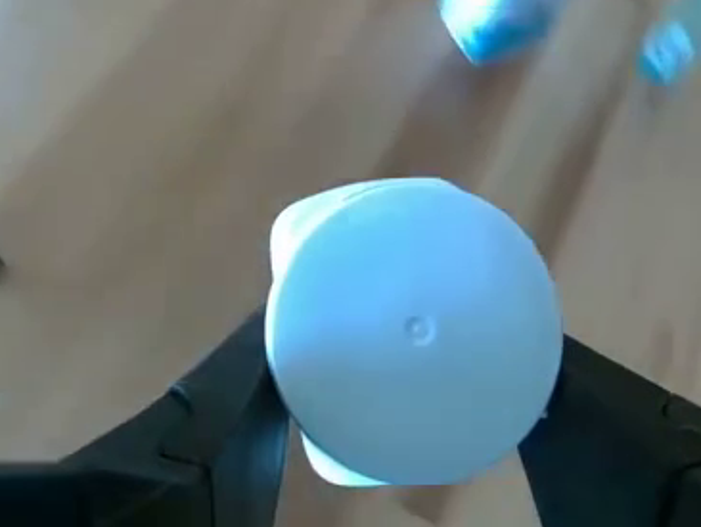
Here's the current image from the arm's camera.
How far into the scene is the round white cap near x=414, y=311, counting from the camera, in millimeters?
80
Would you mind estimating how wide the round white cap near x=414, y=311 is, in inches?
1.5
